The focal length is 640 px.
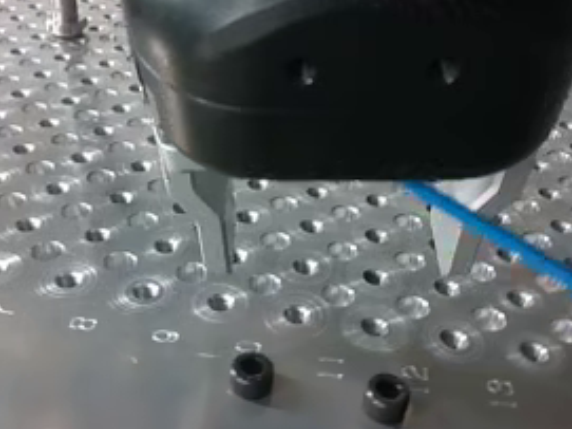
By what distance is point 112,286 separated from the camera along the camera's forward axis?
6.59 inches

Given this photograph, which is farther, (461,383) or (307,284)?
(307,284)

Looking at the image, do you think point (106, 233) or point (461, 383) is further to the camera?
point (106, 233)

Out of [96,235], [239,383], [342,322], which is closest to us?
[239,383]

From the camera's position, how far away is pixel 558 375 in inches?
6.10

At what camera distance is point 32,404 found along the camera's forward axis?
0.14 metres

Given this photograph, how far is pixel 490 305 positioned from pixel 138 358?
3.71 inches

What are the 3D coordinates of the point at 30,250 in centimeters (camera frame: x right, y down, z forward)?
(-7.0, 1.0, 17.7)

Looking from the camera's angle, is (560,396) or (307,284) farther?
(307,284)

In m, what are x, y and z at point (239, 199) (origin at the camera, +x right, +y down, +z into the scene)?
(-0.015, -0.005, 0.206)

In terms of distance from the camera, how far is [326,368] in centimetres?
15.0

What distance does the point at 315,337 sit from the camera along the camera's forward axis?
159mm

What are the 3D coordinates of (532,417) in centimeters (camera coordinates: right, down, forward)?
(5.6, 4.6, 14.4)

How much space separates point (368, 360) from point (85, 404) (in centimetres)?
6.5

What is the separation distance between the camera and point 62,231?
7.27 inches

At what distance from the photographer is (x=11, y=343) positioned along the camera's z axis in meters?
0.15

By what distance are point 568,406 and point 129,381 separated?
10.0 cm

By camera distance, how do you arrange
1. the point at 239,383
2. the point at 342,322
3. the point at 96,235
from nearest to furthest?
the point at 239,383, the point at 342,322, the point at 96,235

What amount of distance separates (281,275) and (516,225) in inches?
3.26

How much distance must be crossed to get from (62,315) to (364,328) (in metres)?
0.07

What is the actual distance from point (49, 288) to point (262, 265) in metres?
0.06

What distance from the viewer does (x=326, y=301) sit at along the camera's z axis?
0.17 meters

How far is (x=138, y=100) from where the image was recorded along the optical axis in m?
0.26
